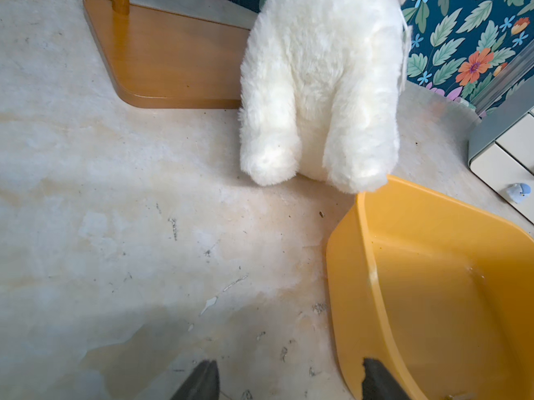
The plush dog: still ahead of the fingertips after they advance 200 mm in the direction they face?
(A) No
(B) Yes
A
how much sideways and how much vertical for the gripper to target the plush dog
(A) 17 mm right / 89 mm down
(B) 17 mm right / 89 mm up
B
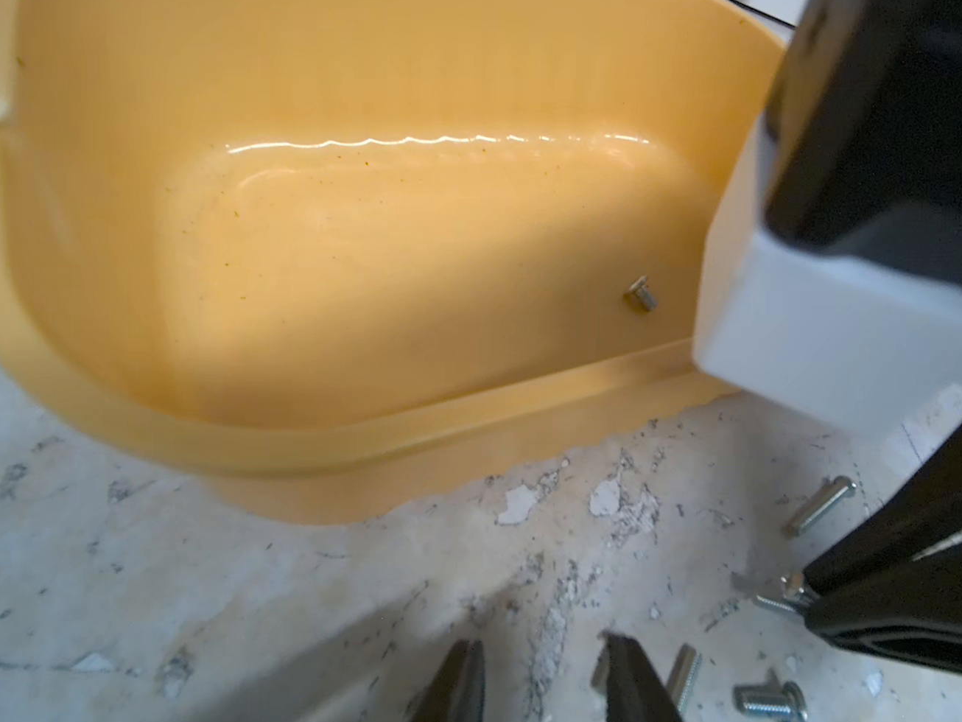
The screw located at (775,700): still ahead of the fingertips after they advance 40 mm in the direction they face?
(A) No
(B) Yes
A
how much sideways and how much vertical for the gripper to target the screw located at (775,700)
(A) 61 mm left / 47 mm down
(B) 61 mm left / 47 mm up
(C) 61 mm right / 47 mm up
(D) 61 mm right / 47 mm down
D
